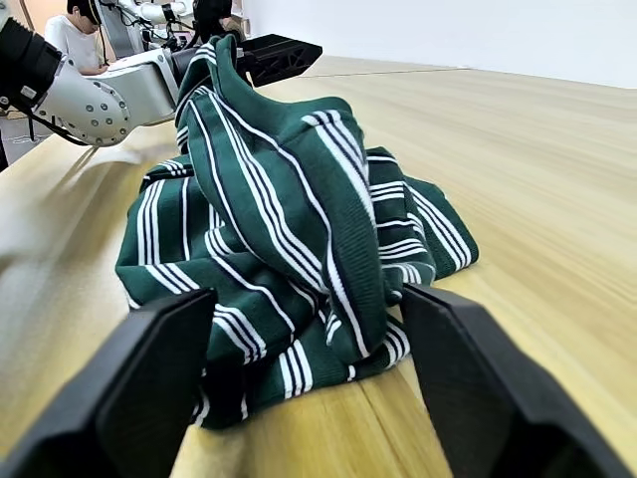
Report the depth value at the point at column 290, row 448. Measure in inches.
4.0 inches

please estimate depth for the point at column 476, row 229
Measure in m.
0.197 meters

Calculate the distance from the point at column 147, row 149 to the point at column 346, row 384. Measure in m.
0.386 meters

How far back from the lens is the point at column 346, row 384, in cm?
11.8 centimeters

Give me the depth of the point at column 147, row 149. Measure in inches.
14.8 inches

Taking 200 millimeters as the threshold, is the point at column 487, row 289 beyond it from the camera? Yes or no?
no

